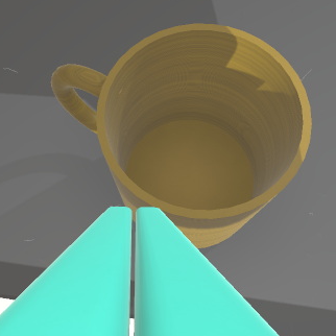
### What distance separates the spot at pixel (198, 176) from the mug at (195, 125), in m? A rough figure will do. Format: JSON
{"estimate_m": 0.03}

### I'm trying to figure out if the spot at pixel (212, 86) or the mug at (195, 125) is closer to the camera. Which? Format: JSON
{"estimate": "spot at pixel (212, 86)"}

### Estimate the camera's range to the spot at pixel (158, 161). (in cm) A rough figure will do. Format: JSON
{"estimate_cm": 24}

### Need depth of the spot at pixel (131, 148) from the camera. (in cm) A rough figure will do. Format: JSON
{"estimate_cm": 23}

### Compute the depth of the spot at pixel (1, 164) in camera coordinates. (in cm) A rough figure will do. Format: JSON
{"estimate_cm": 24}

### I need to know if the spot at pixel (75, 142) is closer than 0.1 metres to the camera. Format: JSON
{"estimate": false}

